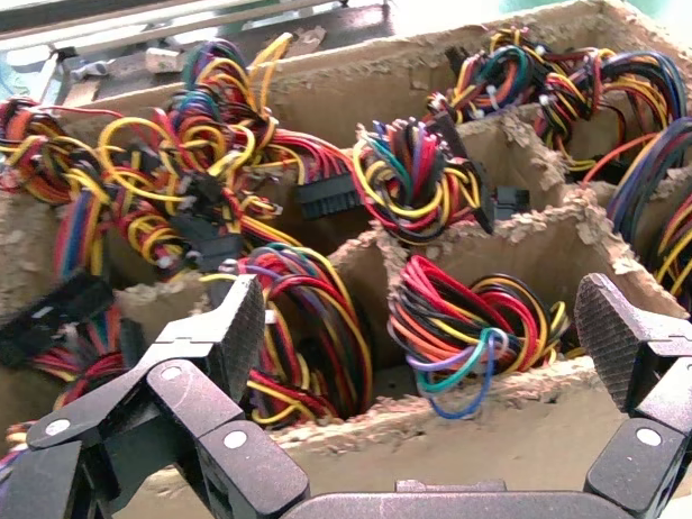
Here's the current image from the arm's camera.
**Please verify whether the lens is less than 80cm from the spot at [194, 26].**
nope

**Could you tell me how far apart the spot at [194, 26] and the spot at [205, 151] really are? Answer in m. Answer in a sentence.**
The direct distance between the spot at [194, 26] and the spot at [205, 151] works out to 1.503m.

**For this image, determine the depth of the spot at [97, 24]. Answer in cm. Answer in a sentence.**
The range from the camera to the spot at [97, 24] is 87.6cm.

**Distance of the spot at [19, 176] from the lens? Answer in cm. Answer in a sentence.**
The distance between the lens and the spot at [19, 176] is 25.3cm.

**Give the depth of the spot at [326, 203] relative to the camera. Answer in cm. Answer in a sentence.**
The spot at [326, 203] sits 26.9cm from the camera.

